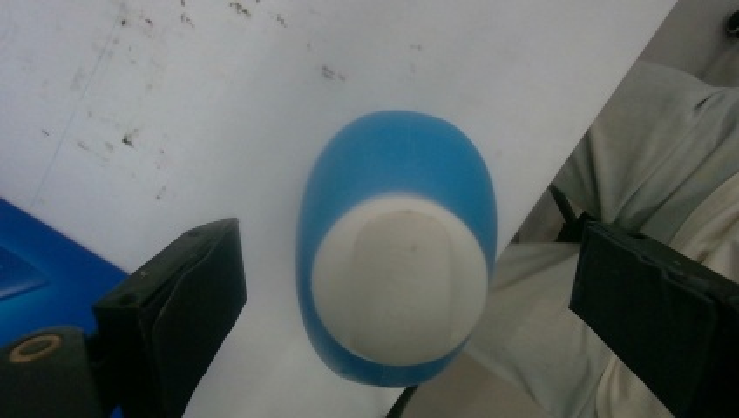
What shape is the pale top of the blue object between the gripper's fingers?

Round, slightly oval

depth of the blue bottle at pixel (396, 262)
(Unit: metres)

0.07 metres

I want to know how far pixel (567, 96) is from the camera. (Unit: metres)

0.24 metres

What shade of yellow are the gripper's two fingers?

The gripper's fingers are not yellow; they are black.

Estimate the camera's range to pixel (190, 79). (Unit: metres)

0.25 metres

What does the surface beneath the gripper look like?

It is a flat white surface with dark specks and smudges on it.

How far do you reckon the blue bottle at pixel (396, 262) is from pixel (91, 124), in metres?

0.28 metres

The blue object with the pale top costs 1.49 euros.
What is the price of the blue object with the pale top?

1.49 euros

